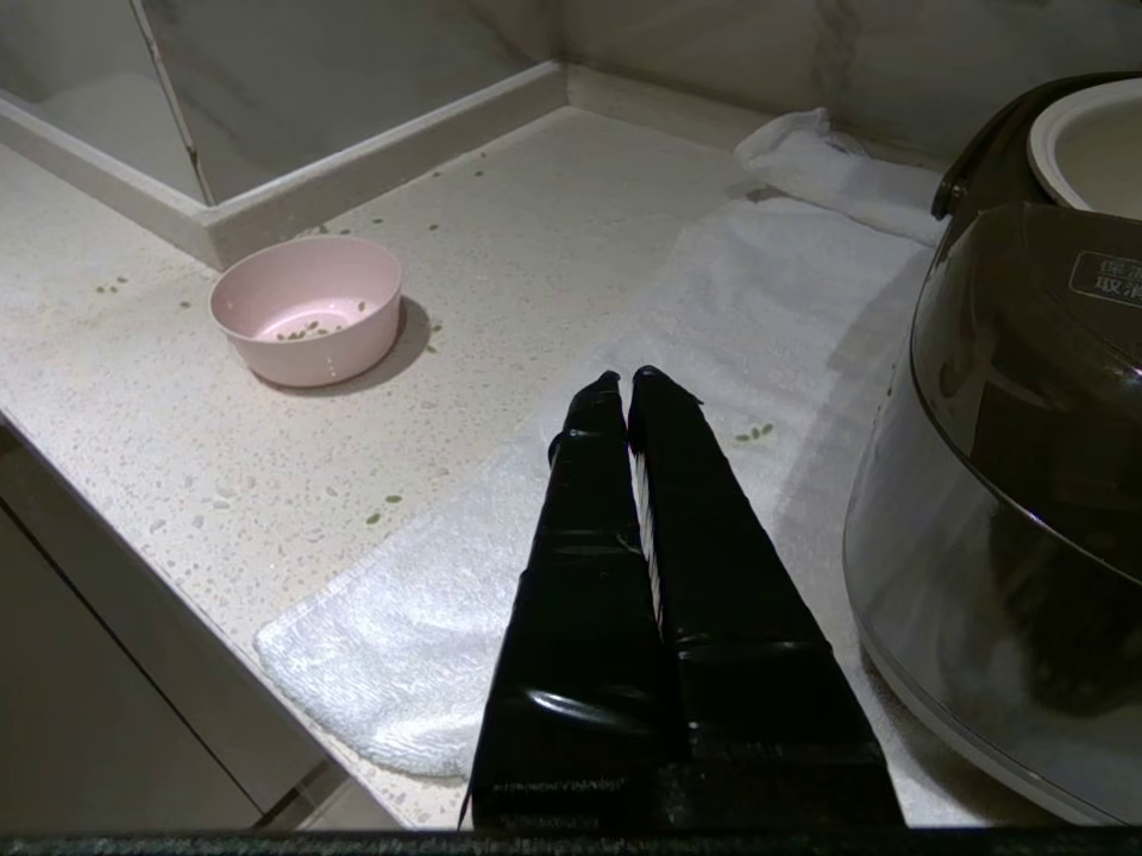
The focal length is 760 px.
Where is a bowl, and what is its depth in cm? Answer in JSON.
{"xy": [309, 295], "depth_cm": 53.2}
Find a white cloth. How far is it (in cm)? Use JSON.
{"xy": [769, 316], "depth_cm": 50.8}
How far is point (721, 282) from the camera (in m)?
0.537
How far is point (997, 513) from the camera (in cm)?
19.9
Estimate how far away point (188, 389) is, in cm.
48.1
